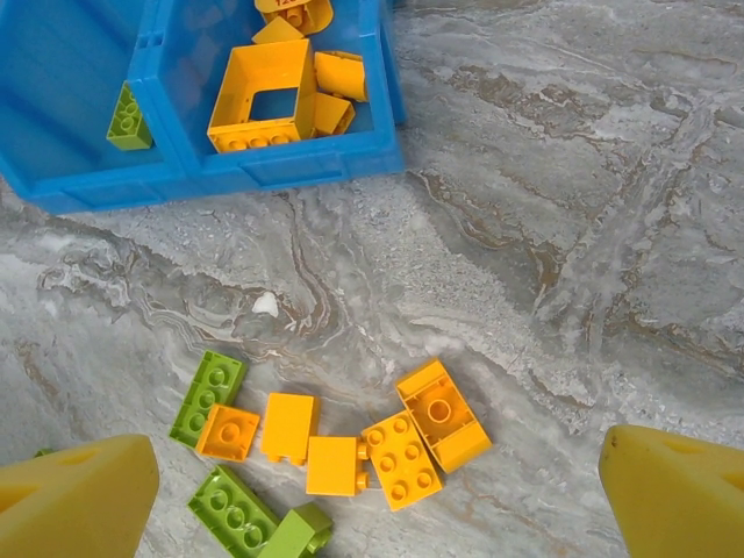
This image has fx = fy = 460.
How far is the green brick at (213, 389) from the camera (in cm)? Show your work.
True size ≈ 6.4 cm
Edge pixels: (188, 446), (228, 356)
Size in the image = √((228 - 188)² + (446 - 356)²) = 98 px
Distance = focal length × true size / size in the image = 460 × 6.4 / 98 = 30.0 cm
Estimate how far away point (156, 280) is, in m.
0.368
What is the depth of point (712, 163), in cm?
29.5
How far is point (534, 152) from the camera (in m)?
0.327
